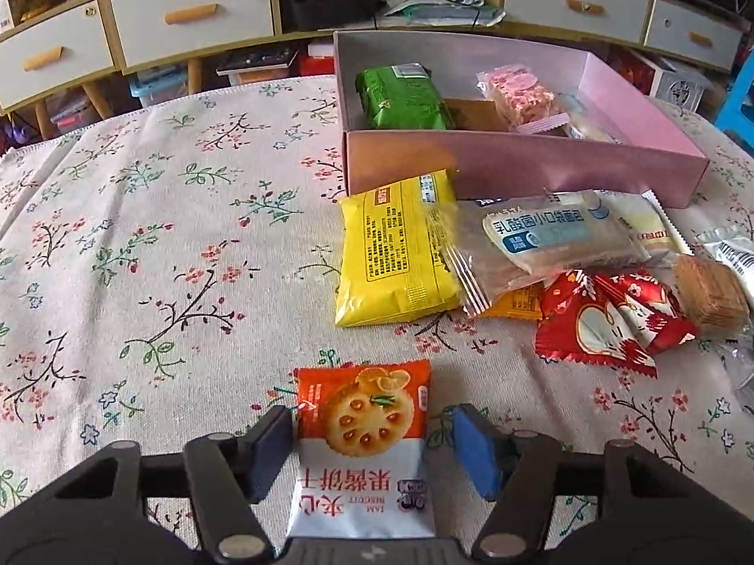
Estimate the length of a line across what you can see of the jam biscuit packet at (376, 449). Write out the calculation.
Physical size ≈ 4.2 cm
Edges: (297, 451), (424, 448)
Size in pixels = √((424 − 297)² + (451 − 448)²) = 127 px
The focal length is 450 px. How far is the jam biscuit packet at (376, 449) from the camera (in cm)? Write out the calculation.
Depth = focal length × physical size / size in pixels = 450 × 4.2 / 127 = 14.9 cm
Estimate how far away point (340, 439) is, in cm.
14.3
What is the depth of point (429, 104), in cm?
23.1
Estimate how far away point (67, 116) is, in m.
0.880
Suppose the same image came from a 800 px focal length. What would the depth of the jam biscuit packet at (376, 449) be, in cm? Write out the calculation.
Depth = focal length × physical size / size in pixels = 800 × 4.2 / 127 = 26.5 cm
